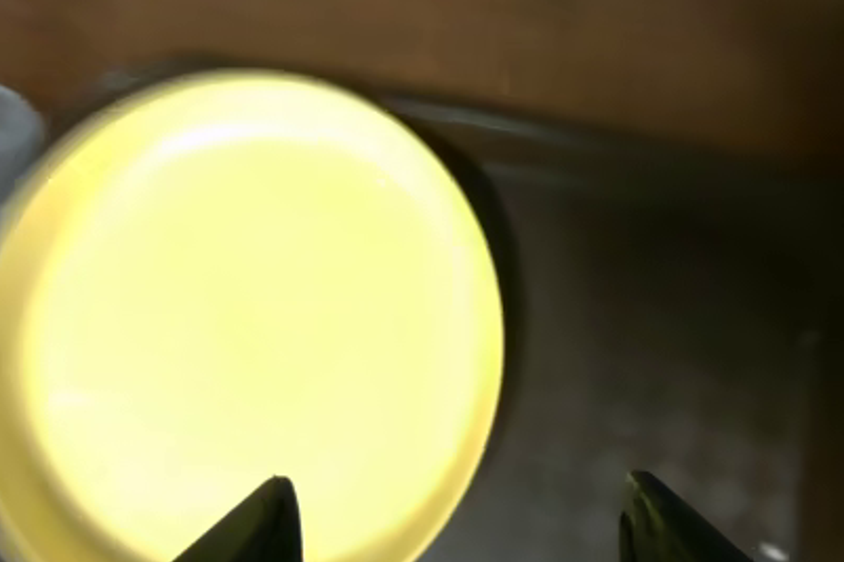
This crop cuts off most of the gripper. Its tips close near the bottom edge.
How far does the yellow plate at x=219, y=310 sit to either side of the jaws?
=> left 8.2 cm
Estimate the distance from the camera to the yellow plate.
=> 24.5 cm
